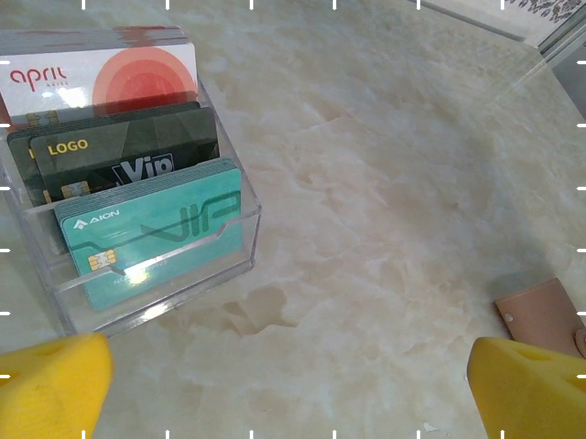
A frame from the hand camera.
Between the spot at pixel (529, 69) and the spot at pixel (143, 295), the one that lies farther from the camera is the spot at pixel (529, 69).
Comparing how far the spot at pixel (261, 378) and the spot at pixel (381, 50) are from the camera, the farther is the spot at pixel (381, 50).
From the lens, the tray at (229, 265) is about 8.4 inches away.
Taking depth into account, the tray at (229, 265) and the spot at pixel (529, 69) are 24.7 inches apart.
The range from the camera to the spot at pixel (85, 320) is 6.7 inches.
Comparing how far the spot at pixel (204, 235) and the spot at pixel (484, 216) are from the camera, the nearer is the spot at pixel (204, 235).
